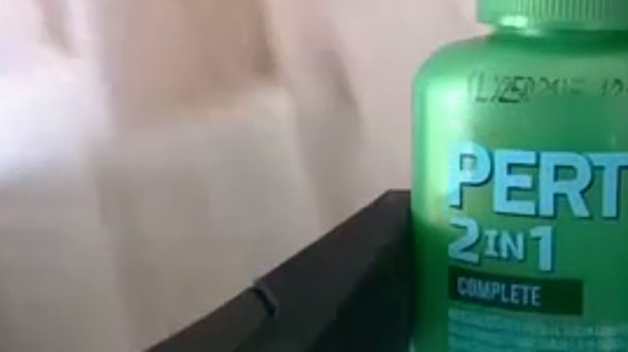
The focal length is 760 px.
The distance between the lens and the spot at pixel (379,238) is 9 centimeters.
From the viewpoint of this photo, the spot at pixel (573,185) is 8 centimeters away.
The z-distance from the camera to the green bottle at (554,245) is 8 centimeters.
Of the spot at pixel (372,241) and the spot at pixel (213,162), the shallower in depth is the spot at pixel (372,241).
